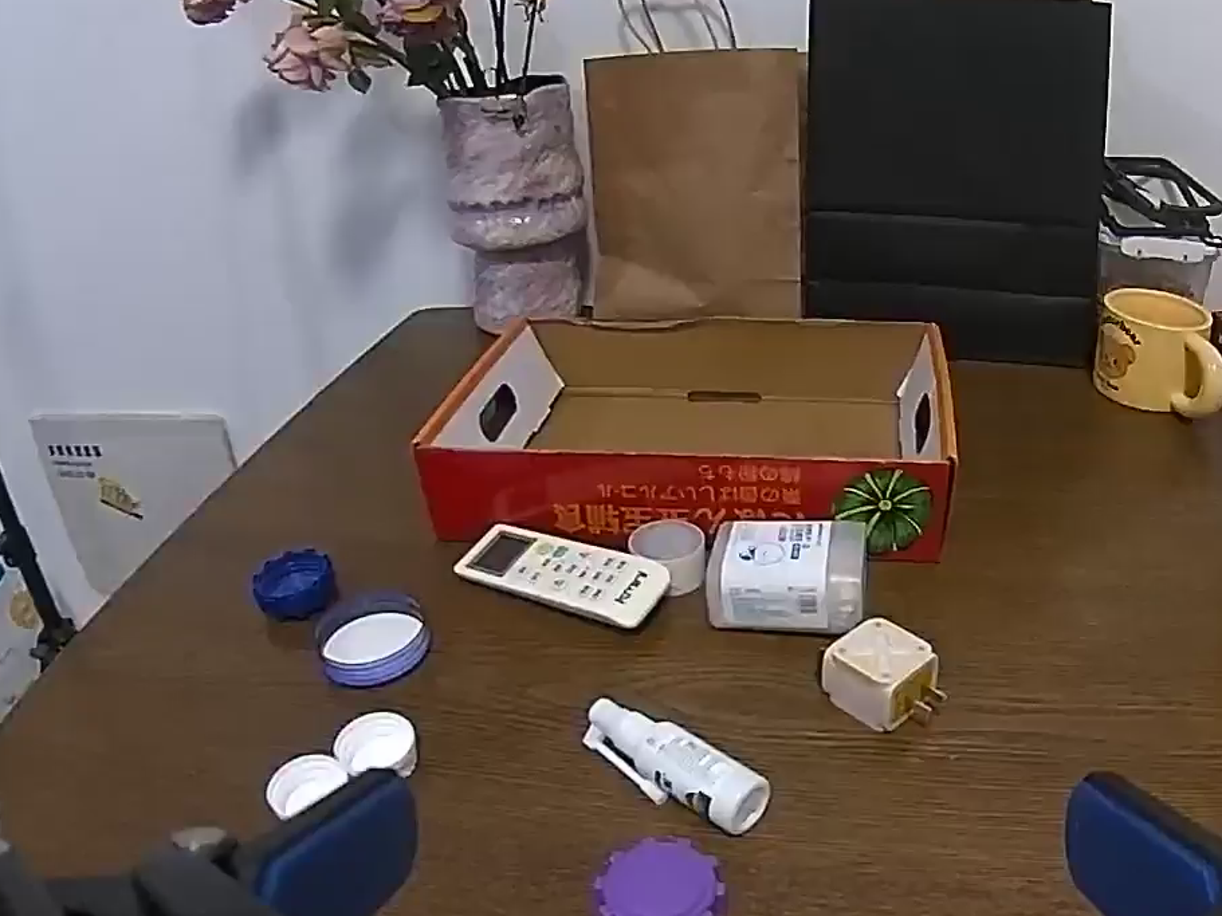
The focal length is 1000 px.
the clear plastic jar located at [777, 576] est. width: 8.5 cm
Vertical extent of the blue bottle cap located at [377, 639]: 1.7 cm
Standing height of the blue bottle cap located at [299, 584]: 2.3 cm
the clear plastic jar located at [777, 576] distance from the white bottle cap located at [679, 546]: 8.4 cm
